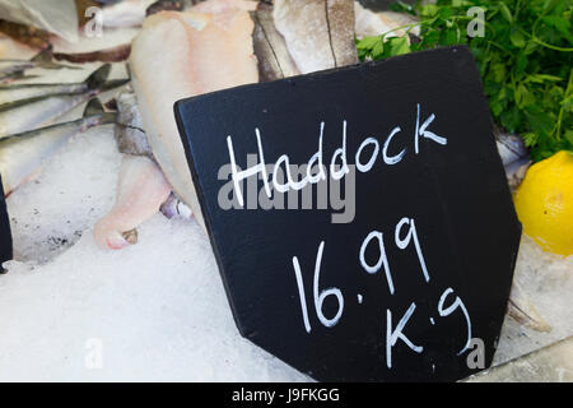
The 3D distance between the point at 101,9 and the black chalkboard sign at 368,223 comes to 27.2 centimeters.
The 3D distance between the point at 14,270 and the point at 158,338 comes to 11.0 centimeters.
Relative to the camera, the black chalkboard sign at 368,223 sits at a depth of 45.6 centimeters.
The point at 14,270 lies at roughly 50.1 centimeters from the camera.
